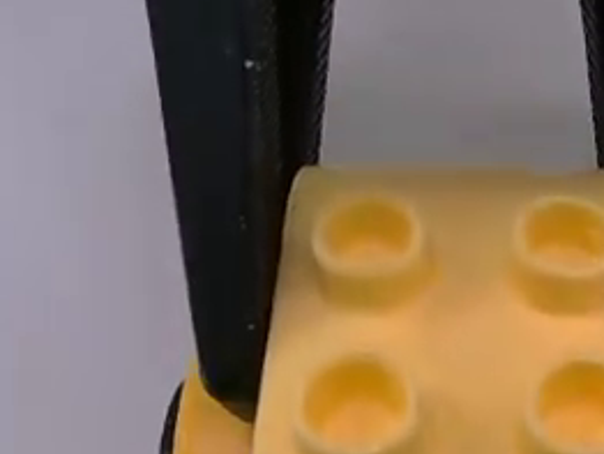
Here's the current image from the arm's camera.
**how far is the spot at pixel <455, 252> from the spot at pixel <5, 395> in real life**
~82 millimeters

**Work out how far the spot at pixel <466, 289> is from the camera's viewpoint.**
~78 millimeters

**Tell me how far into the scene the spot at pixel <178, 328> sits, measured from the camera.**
~143 millimeters

